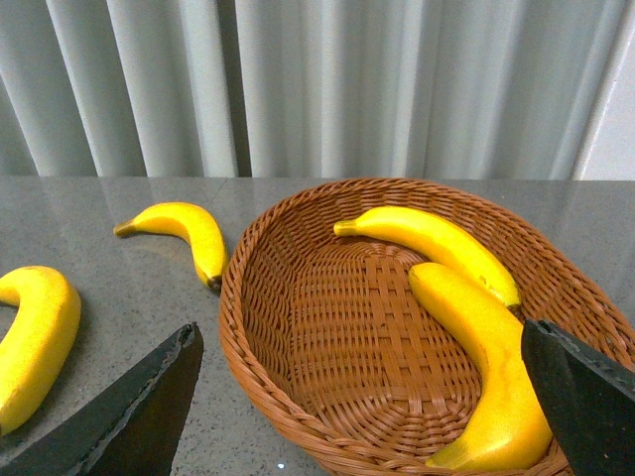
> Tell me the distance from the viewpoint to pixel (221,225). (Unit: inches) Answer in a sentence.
Measured from the camera, pixel (221,225) is 19.5 inches away.
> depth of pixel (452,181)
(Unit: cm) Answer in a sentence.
The range from the camera to pixel (452,181) is 63.9 centimeters.
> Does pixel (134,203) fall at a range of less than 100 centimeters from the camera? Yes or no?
yes
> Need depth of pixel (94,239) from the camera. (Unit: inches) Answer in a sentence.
From the lens, pixel (94,239) is about 18.2 inches away.
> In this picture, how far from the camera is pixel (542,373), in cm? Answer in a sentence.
From the lens, pixel (542,373) is about 9.3 centimeters away.
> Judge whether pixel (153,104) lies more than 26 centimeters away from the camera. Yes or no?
yes
